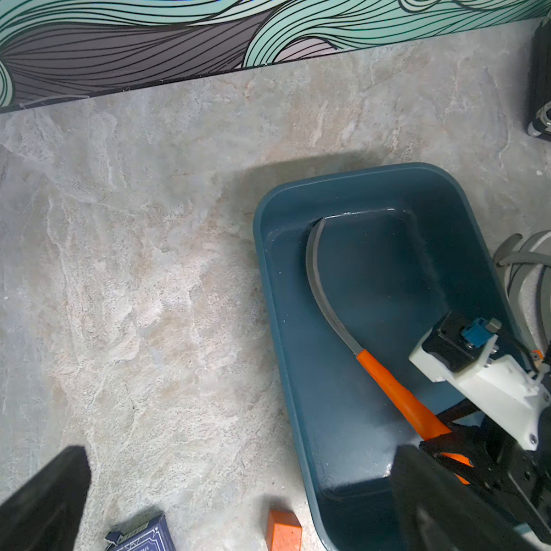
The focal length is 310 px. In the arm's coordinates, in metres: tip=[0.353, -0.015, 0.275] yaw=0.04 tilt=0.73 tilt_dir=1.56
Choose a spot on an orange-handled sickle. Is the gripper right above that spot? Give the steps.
Orange-handled sickle: pixel (417, 414)
Going straight down, the gripper lands at: (229, 390)
Gap right in the picture ≈ 0.186 m
Gap up in the picture ≈ -0.018 m
Picture right, in the arm's axes = (cos(yaw), sin(yaw)) = (cos(0.04), sin(0.04)) = (0.999, 0.040)
Picture up, in the arm's axes = (-sin(yaw), cos(yaw)) = (-0.040, 0.999)
Move = gap right × picture right + gap up × picture up = 0.186 × (0.999, 0.040) + (-0.018) × (-0.040, 0.999) = (0.187, -0.011) m
Target = tip + move = (0.353, -0.015) + (0.187, -0.011) = (0.540, -0.026) m
Length of the move = √(0.187² + (-0.011)²) = 0.187 m
Lined up (within 0.02 m)? 0.187 ≥ 0.02, so no
